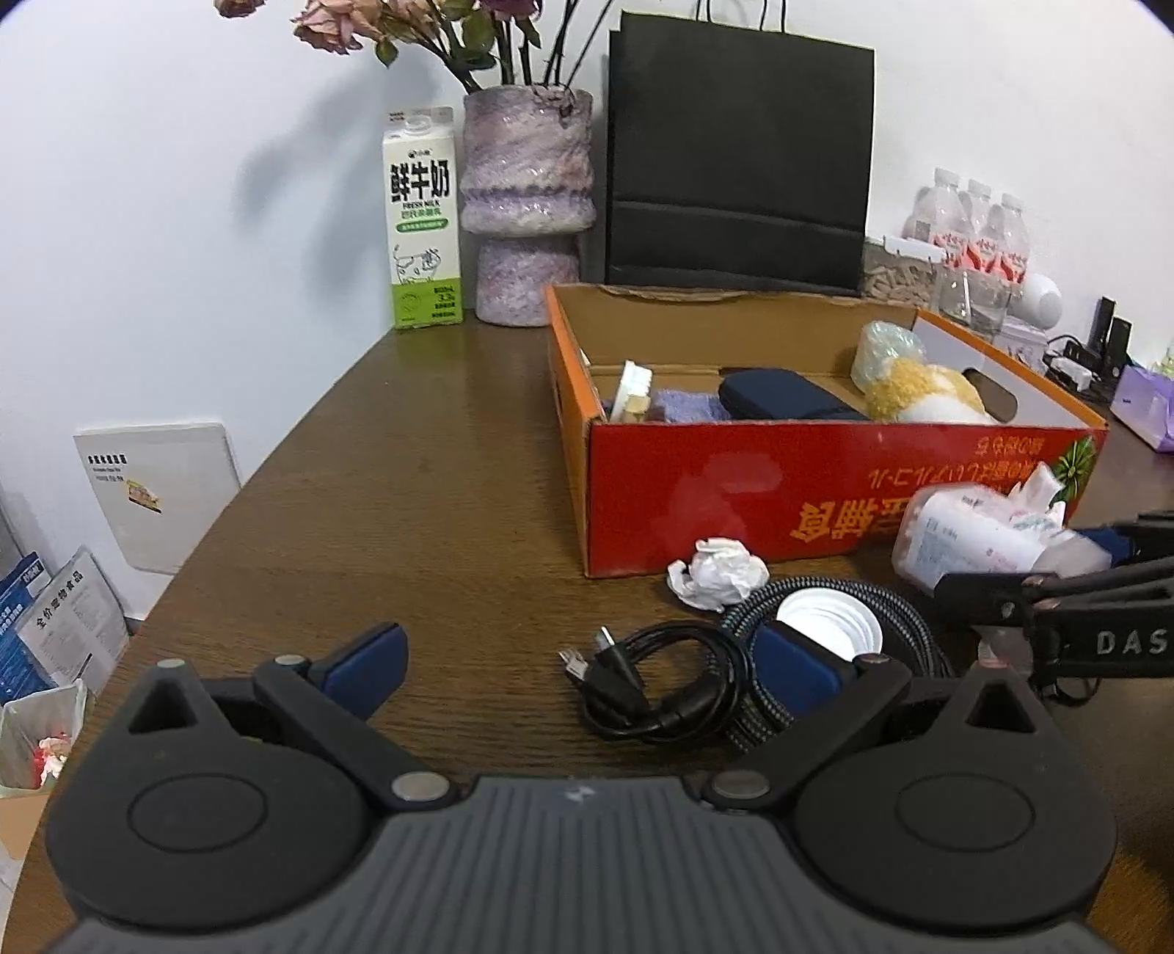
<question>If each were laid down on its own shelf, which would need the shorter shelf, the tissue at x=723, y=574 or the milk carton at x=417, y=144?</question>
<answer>the tissue</answer>
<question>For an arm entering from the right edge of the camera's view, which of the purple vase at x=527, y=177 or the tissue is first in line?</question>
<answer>the tissue</answer>
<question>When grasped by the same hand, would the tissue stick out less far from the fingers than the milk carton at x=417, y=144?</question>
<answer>yes</answer>
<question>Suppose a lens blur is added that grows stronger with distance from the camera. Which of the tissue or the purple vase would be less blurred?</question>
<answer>the tissue</answer>
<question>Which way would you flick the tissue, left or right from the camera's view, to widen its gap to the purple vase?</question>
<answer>right</answer>
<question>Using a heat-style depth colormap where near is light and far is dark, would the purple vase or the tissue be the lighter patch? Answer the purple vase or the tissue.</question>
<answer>the tissue</answer>
